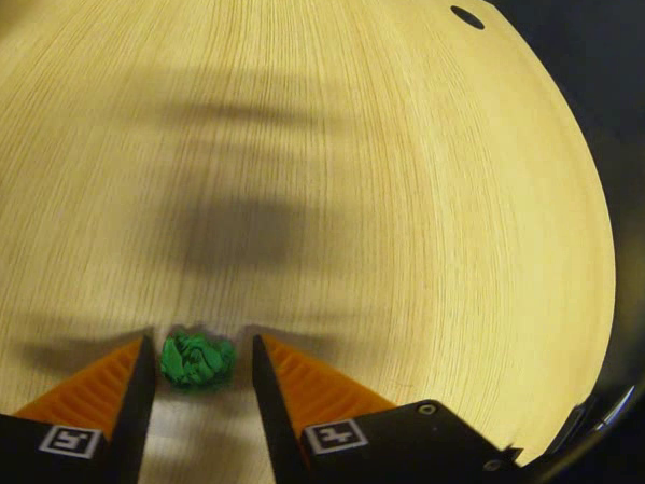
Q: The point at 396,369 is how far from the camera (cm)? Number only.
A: 18.1
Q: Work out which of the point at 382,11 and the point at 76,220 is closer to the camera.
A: point at 76,220
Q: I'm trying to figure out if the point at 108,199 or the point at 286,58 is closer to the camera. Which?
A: point at 108,199
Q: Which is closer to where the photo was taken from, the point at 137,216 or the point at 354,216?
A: point at 137,216
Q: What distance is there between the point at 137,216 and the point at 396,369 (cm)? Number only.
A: 17.0
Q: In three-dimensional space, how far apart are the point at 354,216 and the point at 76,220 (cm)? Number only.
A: 15.1
